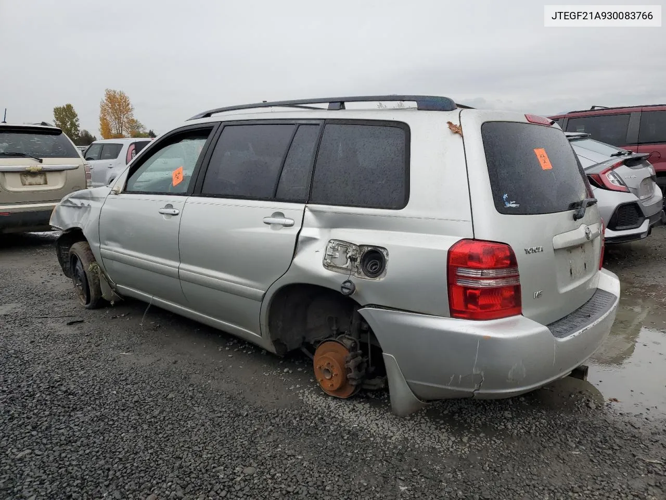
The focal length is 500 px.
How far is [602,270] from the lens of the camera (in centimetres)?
316

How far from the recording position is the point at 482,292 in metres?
2.18

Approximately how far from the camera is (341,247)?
2.59 m

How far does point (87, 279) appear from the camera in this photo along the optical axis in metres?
4.48

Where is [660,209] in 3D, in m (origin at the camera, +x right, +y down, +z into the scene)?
(4.03, -0.50, 6.11)

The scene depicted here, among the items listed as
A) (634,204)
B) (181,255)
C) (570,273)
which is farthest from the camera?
(634,204)

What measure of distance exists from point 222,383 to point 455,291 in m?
1.71

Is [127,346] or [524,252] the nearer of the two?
[524,252]

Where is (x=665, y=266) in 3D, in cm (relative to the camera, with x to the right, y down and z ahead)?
(389, 19, 580)

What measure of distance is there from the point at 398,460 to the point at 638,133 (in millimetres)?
7996

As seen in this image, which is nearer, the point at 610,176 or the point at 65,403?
the point at 65,403

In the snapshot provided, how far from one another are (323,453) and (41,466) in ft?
4.34

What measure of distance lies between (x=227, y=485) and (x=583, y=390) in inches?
85.6

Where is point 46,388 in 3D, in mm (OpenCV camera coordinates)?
(-1778, 858, 3078)

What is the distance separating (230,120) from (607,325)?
8.80ft

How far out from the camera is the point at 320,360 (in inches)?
114

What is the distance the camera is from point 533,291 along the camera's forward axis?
2.30m

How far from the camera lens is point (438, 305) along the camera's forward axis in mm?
2248

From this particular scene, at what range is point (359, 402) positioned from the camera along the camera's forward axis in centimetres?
289

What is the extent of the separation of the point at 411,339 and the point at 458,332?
237mm

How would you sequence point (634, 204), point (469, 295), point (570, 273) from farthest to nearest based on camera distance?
point (634, 204) > point (570, 273) > point (469, 295)

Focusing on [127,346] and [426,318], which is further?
[127,346]

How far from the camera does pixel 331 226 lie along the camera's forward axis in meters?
2.67
